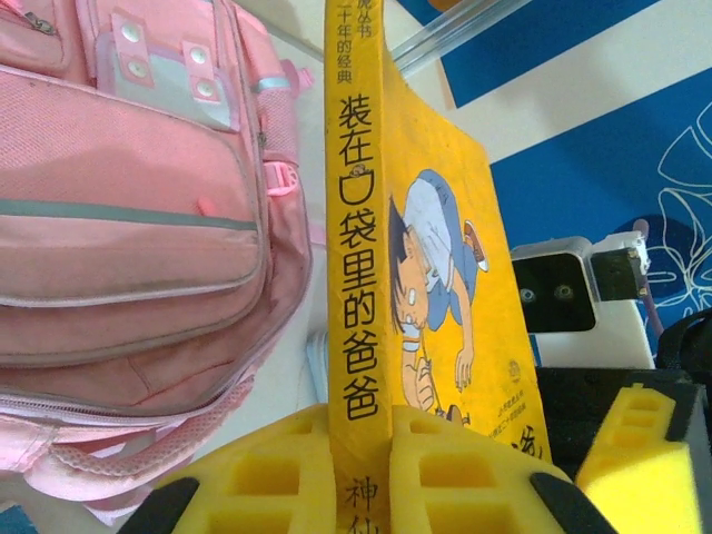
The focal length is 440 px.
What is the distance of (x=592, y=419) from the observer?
195 mm

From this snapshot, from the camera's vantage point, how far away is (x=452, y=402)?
0.135 meters

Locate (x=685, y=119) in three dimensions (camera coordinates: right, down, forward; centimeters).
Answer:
(42.0, -18.7, 55.2)

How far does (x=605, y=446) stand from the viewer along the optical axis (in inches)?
5.49

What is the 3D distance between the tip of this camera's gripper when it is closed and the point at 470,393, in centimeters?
6.6

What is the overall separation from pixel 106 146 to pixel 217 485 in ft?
0.949

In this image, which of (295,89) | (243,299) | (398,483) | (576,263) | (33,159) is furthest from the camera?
(295,89)

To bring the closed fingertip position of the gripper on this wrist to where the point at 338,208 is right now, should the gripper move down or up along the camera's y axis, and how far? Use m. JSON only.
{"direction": "up", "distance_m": 0.046}

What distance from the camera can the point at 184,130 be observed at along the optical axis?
345 mm

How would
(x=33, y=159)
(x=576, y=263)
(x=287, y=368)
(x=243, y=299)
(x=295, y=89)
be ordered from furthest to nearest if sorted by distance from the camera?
(x=295, y=89) > (x=287, y=368) > (x=243, y=299) > (x=33, y=159) > (x=576, y=263)

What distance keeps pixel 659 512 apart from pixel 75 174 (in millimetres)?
320

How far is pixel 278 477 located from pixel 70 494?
22.1 cm

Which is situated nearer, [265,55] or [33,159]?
[33,159]

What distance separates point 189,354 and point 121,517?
0.351ft

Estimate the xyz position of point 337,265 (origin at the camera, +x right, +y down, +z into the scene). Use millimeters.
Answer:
(-4, 0, 82)

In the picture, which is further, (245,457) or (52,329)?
(52,329)

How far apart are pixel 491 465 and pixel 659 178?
644mm

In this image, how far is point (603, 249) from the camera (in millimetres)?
190

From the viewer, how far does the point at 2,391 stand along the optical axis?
19.7 cm

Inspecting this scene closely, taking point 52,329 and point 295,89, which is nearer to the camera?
point 52,329

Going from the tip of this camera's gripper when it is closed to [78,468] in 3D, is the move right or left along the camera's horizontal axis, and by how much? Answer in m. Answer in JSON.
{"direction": "left", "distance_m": 0.142}

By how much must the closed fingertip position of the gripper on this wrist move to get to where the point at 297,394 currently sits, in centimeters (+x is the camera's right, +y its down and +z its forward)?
(-5.9, 9.1, 33.5)

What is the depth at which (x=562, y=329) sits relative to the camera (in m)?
0.209

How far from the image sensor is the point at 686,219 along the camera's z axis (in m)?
0.554

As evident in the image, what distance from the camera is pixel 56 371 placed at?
0.236 m

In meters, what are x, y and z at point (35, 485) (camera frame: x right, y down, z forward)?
(-0.166, 0.113, 0.224)

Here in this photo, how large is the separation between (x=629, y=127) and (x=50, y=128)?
65.1 centimetres
